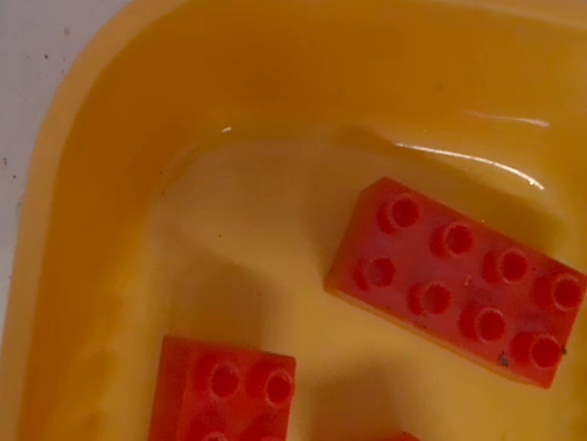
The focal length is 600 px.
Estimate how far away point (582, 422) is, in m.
0.176
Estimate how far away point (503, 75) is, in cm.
14.1
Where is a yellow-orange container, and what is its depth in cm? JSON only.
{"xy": [282, 80], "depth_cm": 15.6}
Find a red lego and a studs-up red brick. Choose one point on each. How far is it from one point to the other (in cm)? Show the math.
Red lego: at (223, 388), depth ~ 15.1 cm
Studs-up red brick: at (425, 266), depth ~ 16.0 cm
Offset across the image ~ 6.1 cm
Depth offset = 16.0 - 15.1 = 0.9 cm
Distance = sqrt(offset across the image**2 + depth offset**2) = sqrt(6.1**2 + 0.9**2) = 6.2 cm
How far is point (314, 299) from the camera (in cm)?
17.9
